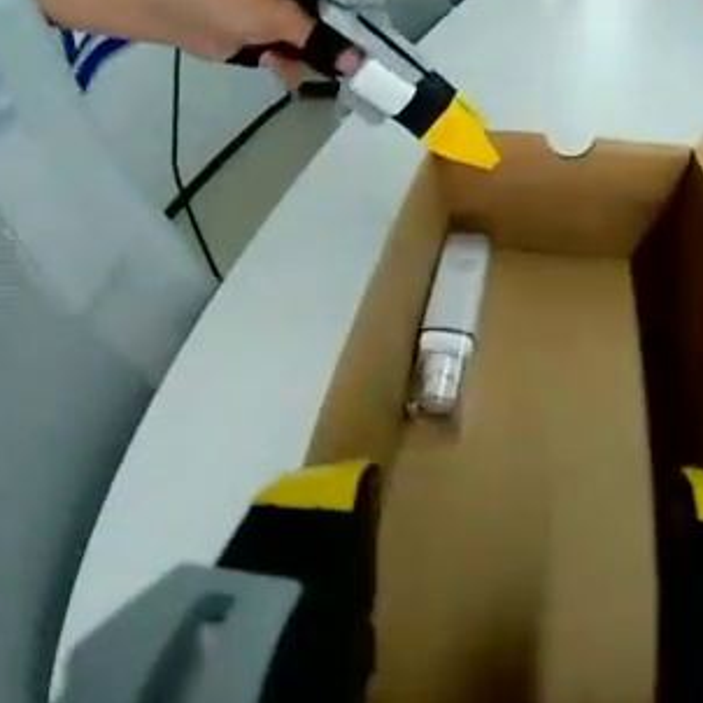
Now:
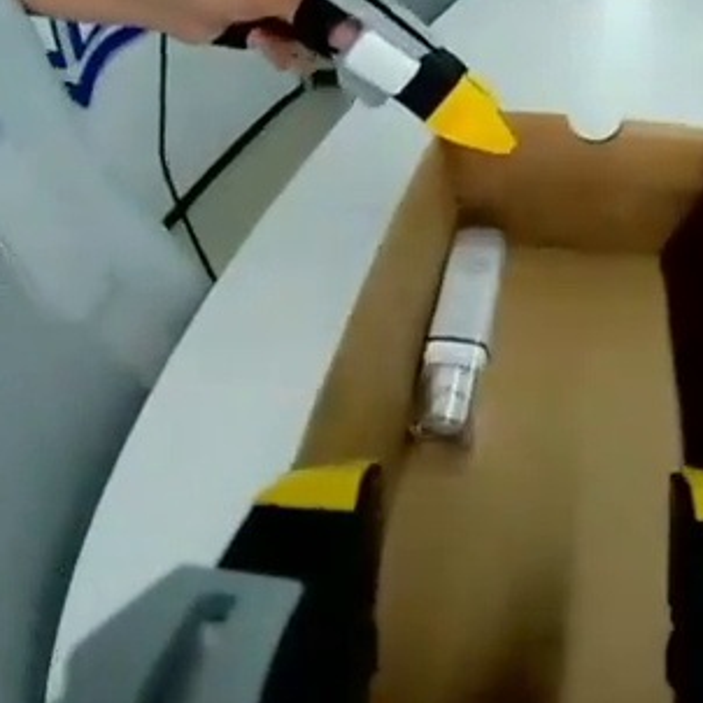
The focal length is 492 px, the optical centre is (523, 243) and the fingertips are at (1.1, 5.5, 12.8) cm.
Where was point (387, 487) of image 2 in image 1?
[384, 477]
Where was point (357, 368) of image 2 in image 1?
[360, 363]
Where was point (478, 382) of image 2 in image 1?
[466, 368]
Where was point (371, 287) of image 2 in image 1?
[373, 291]
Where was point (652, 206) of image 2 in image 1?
[623, 214]
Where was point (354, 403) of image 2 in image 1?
[358, 392]
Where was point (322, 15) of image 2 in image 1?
[330, 42]
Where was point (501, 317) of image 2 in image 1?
[487, 311]
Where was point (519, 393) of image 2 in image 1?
[503, 383]
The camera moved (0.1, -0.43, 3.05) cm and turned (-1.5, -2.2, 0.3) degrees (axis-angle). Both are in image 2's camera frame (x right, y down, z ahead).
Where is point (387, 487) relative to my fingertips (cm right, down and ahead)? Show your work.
In image 1: (384, 477)
Lens distortion: too large to triangulate
Depth by eye ≈ 17.4 cm
Right of the camera ≈ -5.4 cm
Down from the camera ≈ 9.8 cm
Offset = (right, down, depth) − fingertips = (-5.4, 9.8, 17.4) − (1.1, 5.5, 12.8) = (-6.5, 4.3, 4.6) cm
Would the fingertips close on that exact spot? no
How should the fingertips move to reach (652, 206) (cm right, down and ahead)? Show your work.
In image 1: (623, 214)
Lens distortion: small
Without the rotation = (623, 214) rotated by (1.5, 2.2, -0.3) degrees = (643, 200)
Shift in x = 643 − 652 = -9 px, too small to triangulate
Depth by eye ≈ 27.4 cm
Right of the camera ≈ 7.4 cm
Down from the camera ≈ -2.1 cm
Offset = (right, down, depth) − fingertips = (7.4, -2.1, 27.4) − (1.1, 5.5, 12.8) = (6.3, -7.6, 14.6) cm
Would the fingertips close on that exact spot? no
